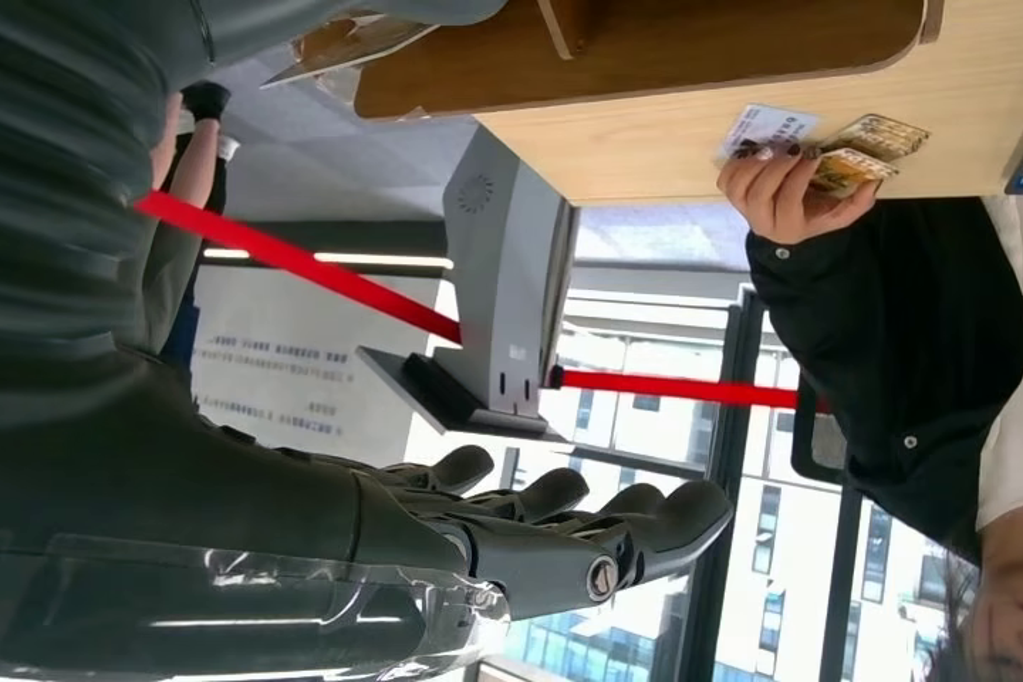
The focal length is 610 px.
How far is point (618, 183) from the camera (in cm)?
62.6
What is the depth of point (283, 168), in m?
3.16
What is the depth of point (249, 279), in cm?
443.6
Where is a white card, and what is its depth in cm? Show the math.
Position in the image: (769, 127)
Edge pixels: (728, 134), (815, 115)
Span in the image = sqrt((815 - 728)^2 + (134 - 115)^2) = 89 px
Real span: about 6.7 cm
Distance = focal length * real span / span in the image = 610 * 6.7 / 89 = 45.9 cm
